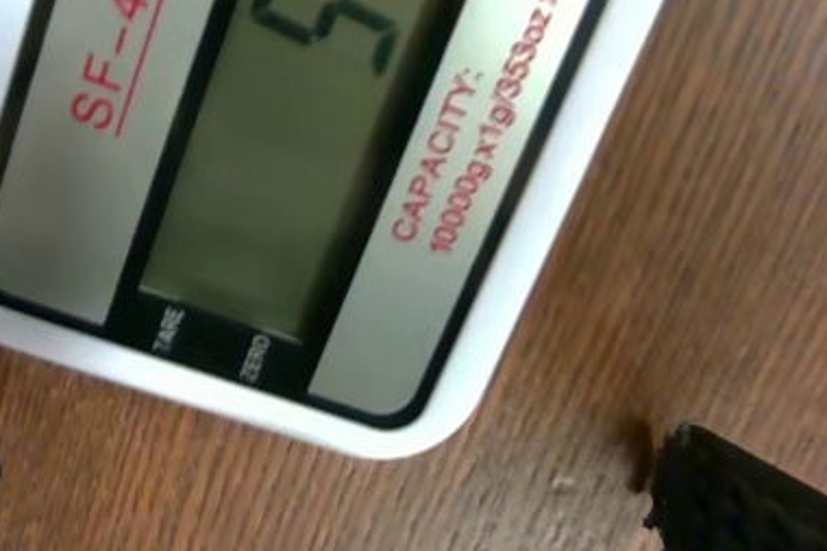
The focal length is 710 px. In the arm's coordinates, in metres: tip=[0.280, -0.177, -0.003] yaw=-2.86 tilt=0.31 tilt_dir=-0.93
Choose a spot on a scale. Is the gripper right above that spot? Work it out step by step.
Scale: pixel (170, 120)
Going straight down, the gripper lands at: (337, 433)
Gap right in the image ≈ -0.016 m
Gap up in the image ≈ 0.046 m
Image right, in the arm's axes = (cos(yaw), sin(yaw)) = (cos(-2.86), sin(-2.86)) = (-0.961, -0.278)
Image up, in the arm's axes = (-sin(yaw), cos(yaw)) = (0.278, -0.961)
Move = gap right × image right + gap up × image up = -0.016 × (-0.961, -0.278) + 0.046 × (0.278, -0.961) = (0.028, -0.040) m
Target = tip + move = (0.280, -0.177) + (0.028, -0.040) = (0.308, -0.217) m
Length of the move = √(0.028² + (-0.040)²) = 0.049 m
Lined up (within 0.02 m)? 0.049 ≥ 0.02, so no
